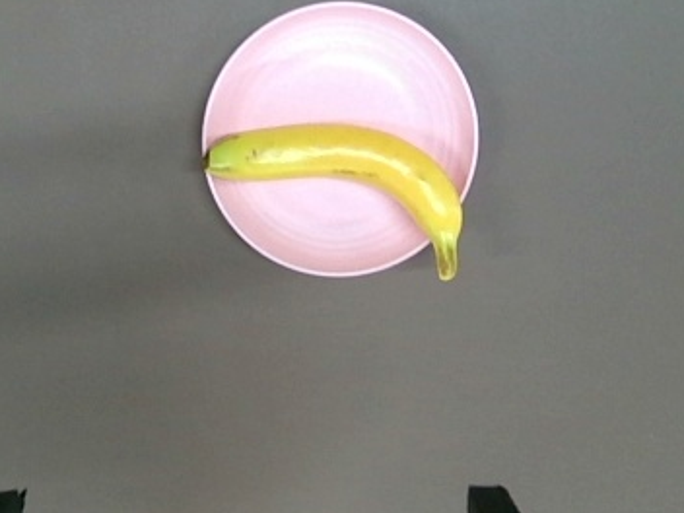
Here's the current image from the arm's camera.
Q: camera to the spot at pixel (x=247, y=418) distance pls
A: 62.3 cm
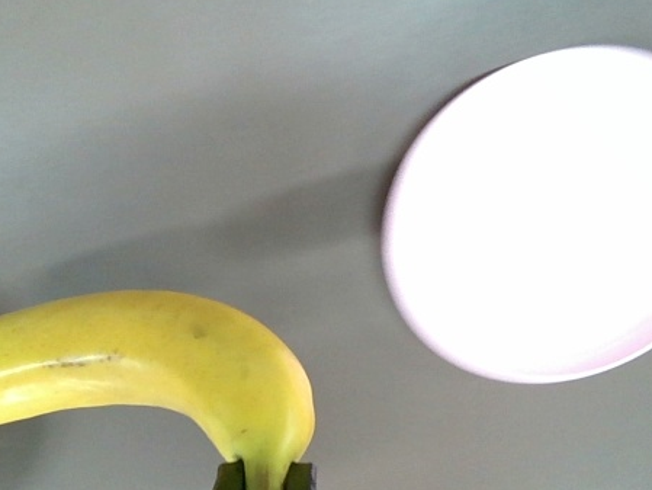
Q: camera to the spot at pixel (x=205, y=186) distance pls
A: 35.1 cm
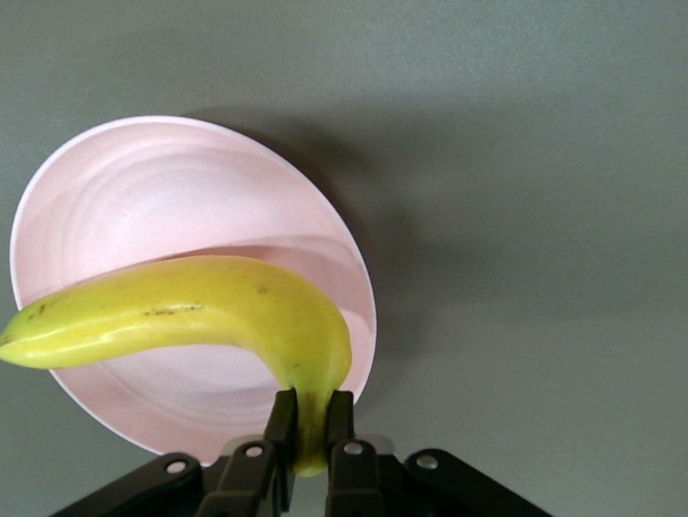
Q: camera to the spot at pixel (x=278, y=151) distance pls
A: 21.6 cm
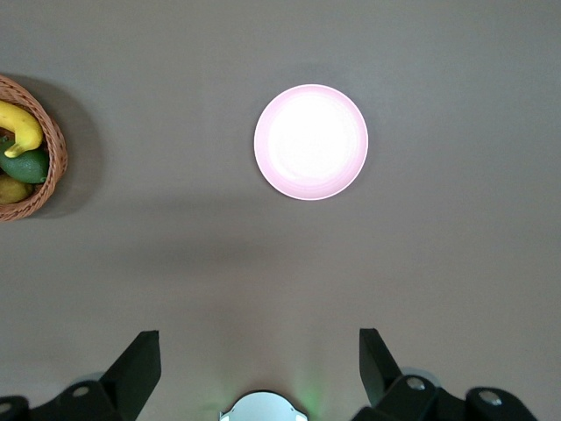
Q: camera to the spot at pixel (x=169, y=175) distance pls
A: 62.1 cm
